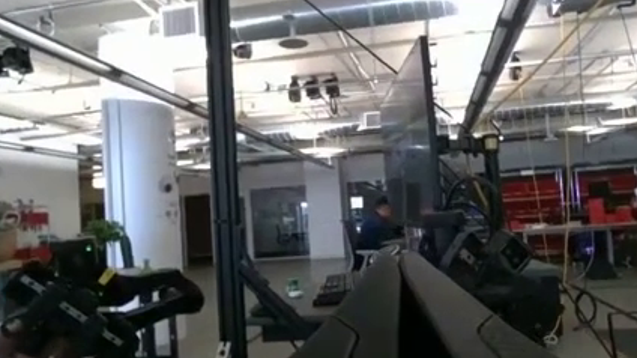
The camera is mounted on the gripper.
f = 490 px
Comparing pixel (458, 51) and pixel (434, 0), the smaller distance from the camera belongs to pixel (434, 0).
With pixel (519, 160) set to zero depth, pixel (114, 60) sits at -2.7 feet.
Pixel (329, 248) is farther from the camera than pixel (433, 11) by 4.9 feet.
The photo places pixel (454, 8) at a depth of 9.4 feet.
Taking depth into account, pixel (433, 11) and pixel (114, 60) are 6.9 feet apart.
